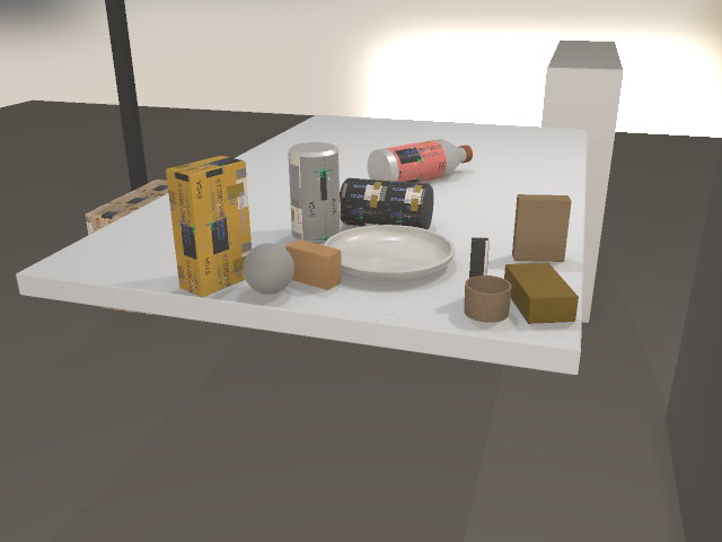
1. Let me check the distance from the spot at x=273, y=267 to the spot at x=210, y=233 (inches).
3 inches
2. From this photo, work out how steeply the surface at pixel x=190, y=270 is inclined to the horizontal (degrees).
90 degrees
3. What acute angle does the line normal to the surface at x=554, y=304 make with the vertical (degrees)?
90 degrees
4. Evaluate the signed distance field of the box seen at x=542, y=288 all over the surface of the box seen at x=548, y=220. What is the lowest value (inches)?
3 inches
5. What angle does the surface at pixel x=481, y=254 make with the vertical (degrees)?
0 degrees
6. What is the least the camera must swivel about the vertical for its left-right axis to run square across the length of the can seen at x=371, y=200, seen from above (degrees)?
74 degrees
